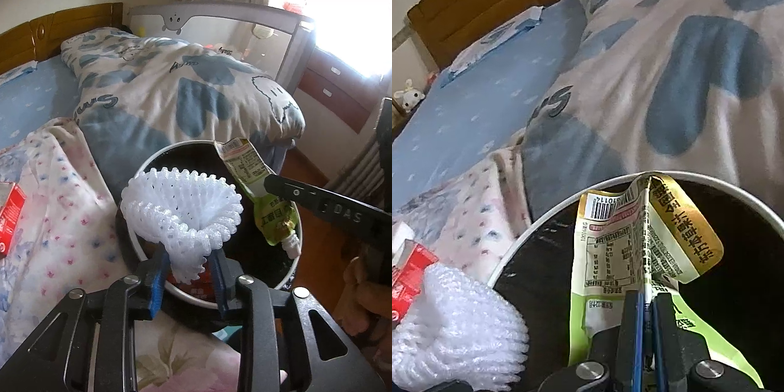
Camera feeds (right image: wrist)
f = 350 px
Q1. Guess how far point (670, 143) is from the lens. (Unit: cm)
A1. 25.9 cm

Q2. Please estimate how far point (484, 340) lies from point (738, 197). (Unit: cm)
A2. 14.1 cm

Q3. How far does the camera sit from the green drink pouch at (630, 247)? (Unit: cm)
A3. 13.9 cm

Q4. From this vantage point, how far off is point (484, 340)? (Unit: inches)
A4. 5.2 in

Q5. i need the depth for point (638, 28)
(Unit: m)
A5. 0.397 m

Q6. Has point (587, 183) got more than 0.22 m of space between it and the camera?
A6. Yes

